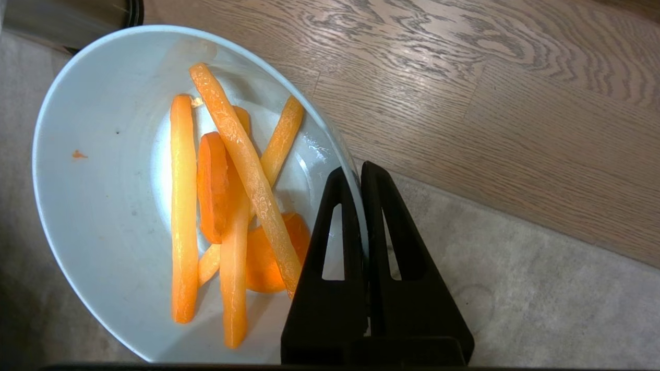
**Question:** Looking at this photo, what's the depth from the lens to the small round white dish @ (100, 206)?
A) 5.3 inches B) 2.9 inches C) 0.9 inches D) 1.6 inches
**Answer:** A

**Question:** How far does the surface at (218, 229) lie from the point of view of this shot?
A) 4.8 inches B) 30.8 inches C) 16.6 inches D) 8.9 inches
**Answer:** A

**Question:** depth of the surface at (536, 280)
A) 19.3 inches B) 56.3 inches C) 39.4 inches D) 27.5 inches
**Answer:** D

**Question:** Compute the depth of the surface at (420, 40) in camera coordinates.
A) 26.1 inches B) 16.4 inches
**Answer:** A

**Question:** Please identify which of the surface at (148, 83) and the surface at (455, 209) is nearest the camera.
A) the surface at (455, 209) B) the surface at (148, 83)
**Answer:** B

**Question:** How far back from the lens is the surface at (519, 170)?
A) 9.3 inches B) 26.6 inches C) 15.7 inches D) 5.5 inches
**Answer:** B

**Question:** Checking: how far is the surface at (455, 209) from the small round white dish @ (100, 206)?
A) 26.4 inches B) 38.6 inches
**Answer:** A

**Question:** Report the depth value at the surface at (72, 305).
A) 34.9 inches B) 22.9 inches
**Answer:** A

